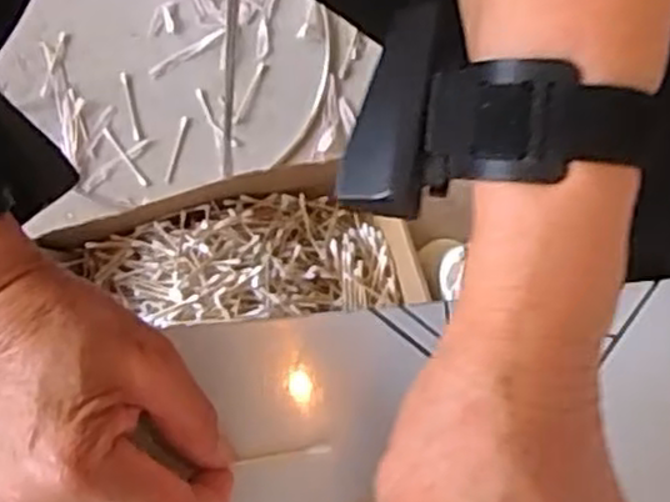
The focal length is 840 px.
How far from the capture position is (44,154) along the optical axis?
327 mm

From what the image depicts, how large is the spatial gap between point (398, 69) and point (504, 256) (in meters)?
0.077

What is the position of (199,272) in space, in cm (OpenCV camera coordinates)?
(-12.0, 1.9, 73.2)

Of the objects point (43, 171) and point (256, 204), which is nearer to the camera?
point (43, 171)

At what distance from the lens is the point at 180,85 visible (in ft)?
2.718

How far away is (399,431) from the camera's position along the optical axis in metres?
0.268

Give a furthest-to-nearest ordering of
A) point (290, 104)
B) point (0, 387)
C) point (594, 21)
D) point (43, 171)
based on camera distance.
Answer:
point (290, 104)
point (43, 171)
point (0, 387)
point (594, 21)

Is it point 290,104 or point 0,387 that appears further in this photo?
point 290,104

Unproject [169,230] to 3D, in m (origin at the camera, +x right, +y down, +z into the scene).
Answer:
(-0.151, -0.019, 0.751)

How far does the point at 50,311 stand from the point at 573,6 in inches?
7.27

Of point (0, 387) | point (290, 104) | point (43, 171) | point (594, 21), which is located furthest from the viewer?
point (290, 104)

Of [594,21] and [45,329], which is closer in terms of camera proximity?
[594,21]

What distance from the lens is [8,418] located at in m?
0.263

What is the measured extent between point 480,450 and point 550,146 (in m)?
0.089

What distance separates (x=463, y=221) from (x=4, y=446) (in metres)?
0.615

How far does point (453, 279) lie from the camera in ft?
2.430

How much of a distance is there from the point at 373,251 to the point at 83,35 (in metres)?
0.350

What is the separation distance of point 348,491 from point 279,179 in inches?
20.12

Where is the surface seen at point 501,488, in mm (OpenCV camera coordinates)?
(47, 68, 245)

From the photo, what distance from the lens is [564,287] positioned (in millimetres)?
255

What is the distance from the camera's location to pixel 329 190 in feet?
2.683

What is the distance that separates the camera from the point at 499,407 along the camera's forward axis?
24.9 cm

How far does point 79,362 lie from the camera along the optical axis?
26.3 centimetres
